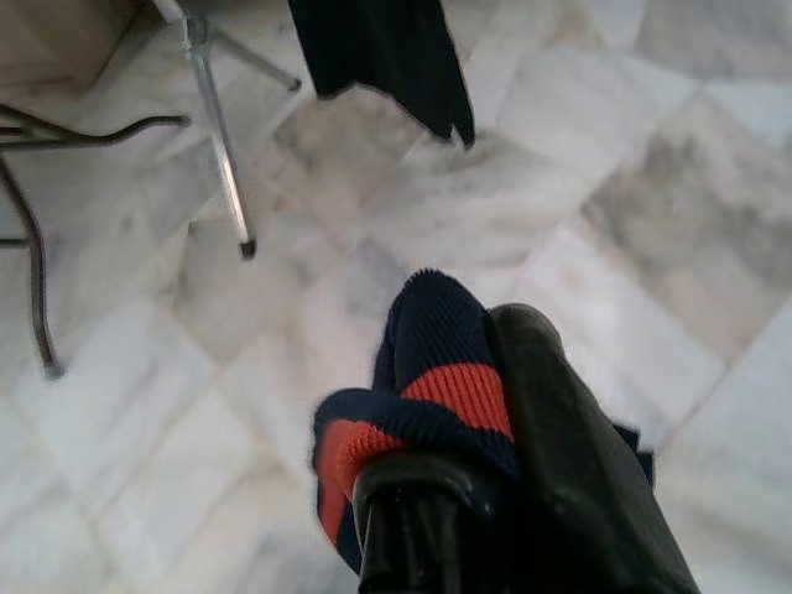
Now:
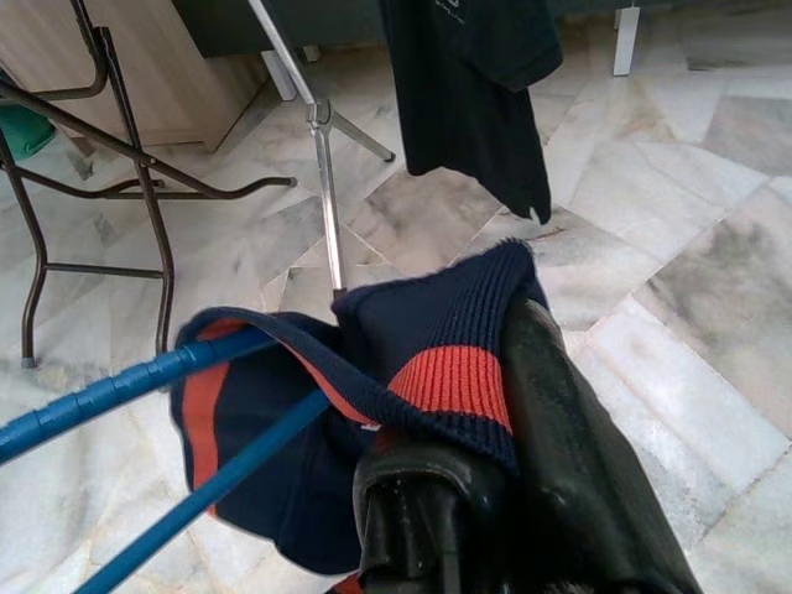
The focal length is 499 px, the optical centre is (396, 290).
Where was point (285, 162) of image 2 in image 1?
[175, 97]
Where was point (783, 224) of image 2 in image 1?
[716, 134]
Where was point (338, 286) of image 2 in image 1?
[245, 239]
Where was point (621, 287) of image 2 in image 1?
[553, 215]
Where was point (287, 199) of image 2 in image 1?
[180, 142]
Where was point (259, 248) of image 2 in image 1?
[151, 201]
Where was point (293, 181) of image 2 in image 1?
[185, 119]
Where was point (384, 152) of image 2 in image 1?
[288, 79]
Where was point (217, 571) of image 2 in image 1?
[132, 572]
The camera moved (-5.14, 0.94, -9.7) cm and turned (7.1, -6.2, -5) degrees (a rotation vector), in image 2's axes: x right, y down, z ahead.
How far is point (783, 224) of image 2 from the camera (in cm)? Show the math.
In image 1: (716, 134)
Lens distortion: small
Corrected for the turn = (716, 134) rotated by (-7.1, 6.2, 5) degrees = (798, 222)
Disparity in x = 798 - 783 = 15 px
Pixels from centre = 798 - 396 = 402 px
Depth = (focal length * move right - pixels from centre * move ahead) / disparity = (499 * (-5.14) - 402 * (-9.7)) / 15 = (-2564.86 - (-3899.4)) / 15 = 1334.54 / 15 = 89.0 cm
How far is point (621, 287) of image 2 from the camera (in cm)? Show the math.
In image 1: (553, 215)
Lens distortion: small
Corrected for the turn = (553, 215) rotated by (-7.1, 6.2, 5) degrees = (616, 292)
Disparity in x = 616 - 621 = -5 px, too small to triangulate
Depth by eye ~ 90.2 cm
